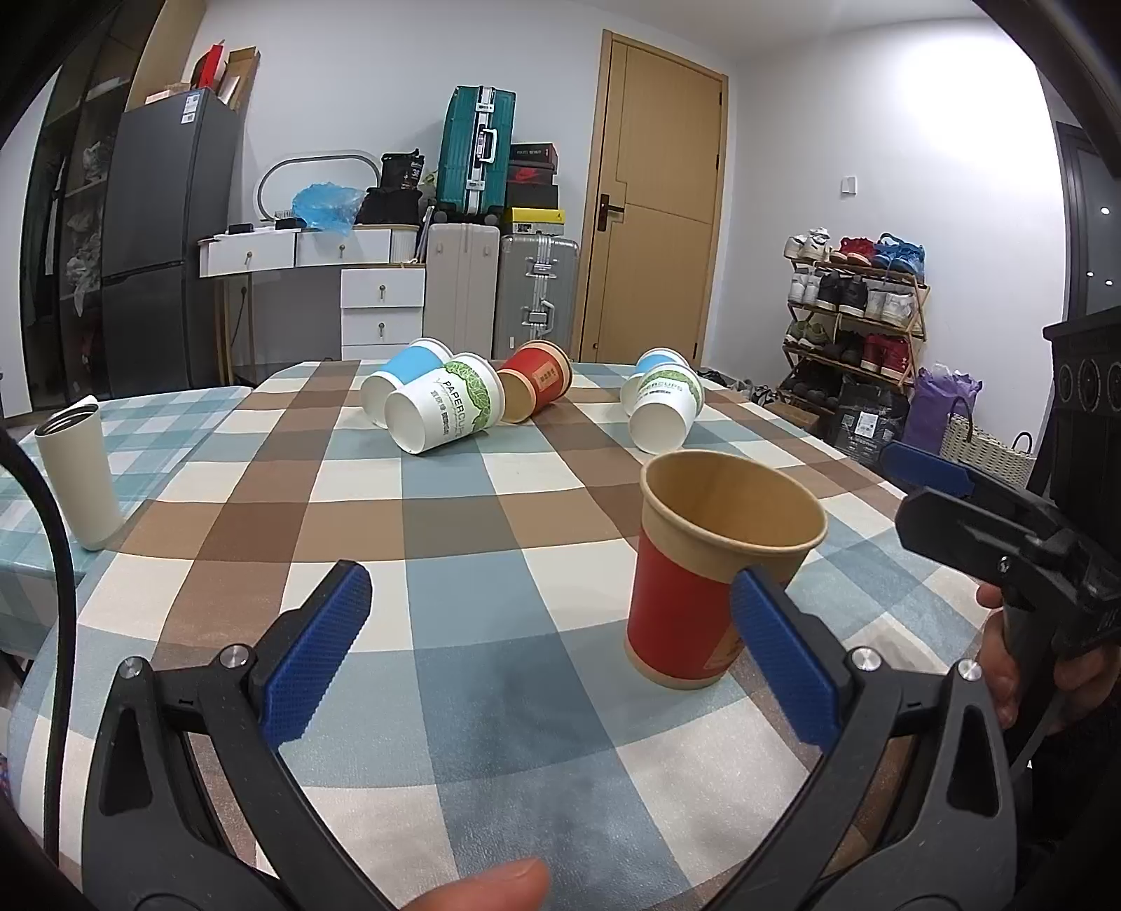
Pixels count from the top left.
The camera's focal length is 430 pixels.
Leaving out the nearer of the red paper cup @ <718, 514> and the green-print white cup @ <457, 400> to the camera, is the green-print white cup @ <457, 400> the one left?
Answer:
yes
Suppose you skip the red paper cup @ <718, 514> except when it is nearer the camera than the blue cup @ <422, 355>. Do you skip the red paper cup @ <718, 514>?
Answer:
no
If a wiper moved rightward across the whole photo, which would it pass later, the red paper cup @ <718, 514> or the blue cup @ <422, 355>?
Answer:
the red paper cup
